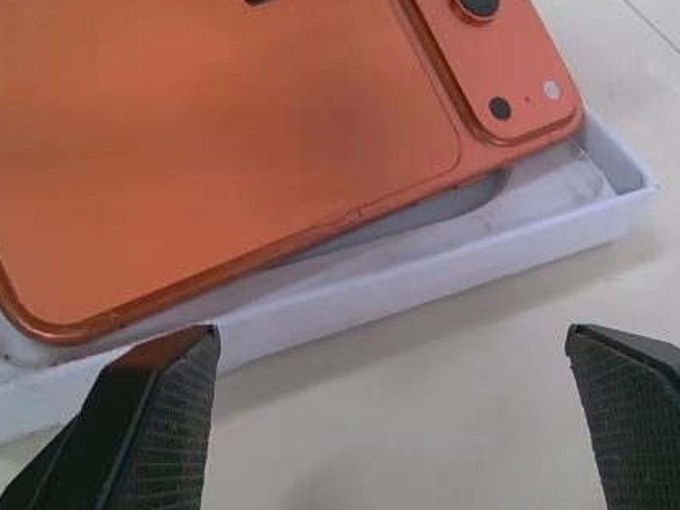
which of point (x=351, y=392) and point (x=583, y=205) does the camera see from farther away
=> point (x=583, y=205)
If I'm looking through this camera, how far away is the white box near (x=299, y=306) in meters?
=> 0.146
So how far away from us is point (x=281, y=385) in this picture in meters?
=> 0.145
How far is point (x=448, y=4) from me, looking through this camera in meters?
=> 0.181
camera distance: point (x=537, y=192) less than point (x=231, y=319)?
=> no
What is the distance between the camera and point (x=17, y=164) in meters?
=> 0.134
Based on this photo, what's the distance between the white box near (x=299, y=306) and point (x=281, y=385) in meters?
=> 0.019
